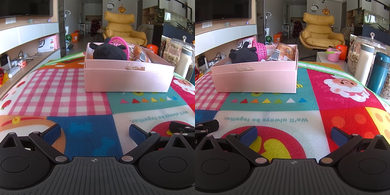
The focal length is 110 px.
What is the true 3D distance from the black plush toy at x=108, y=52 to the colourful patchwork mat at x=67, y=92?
The real-world distance between the black plush toy at x=108, y=52 and the colourful patchwork mat at x=67, y=92 is approximately 124 millimetres.
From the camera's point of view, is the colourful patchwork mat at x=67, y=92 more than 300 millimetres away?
no
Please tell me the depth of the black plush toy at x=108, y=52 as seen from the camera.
From the viewpoint of this photo, the black plush toy at x=108, y=52 is 228 millimetres away.
